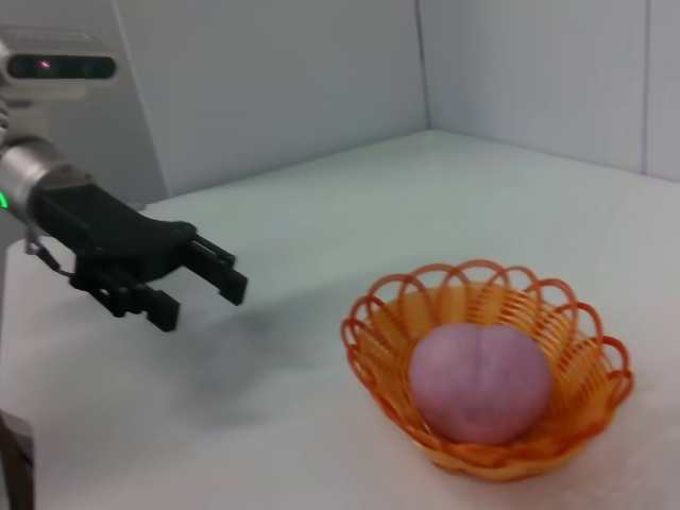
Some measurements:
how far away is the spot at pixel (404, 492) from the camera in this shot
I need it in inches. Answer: 11.6 inches.
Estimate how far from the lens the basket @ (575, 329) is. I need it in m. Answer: 0.338 metres.
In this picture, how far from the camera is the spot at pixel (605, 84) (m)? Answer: 0.645 metres.
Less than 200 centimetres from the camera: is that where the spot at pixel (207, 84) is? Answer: Yep.
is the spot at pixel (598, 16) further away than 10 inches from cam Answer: Yep.
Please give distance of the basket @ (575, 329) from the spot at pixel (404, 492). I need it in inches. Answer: 4.9 inches.
